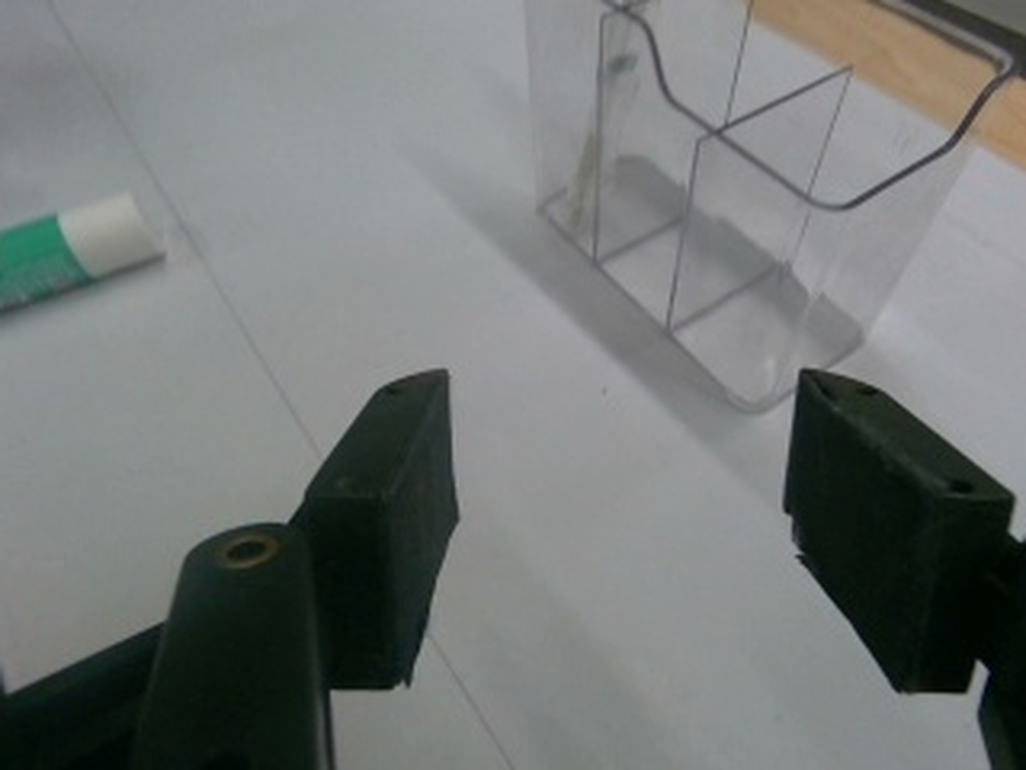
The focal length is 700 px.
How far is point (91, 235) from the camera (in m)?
0.247
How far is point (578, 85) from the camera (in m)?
0.210
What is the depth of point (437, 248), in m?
0.270
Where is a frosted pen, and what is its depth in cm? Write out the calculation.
Position in the image: (62, 248)
Opposite edges: (0, 231), (24, 304)
Size in pixels = √((24 − 0)² + (304 − 231)²) = 77 px
True size ≈ 2.6 cm
Distance = focal length × true size / size in pixels = 700 × 2.6 / 77 = 23.6 cm
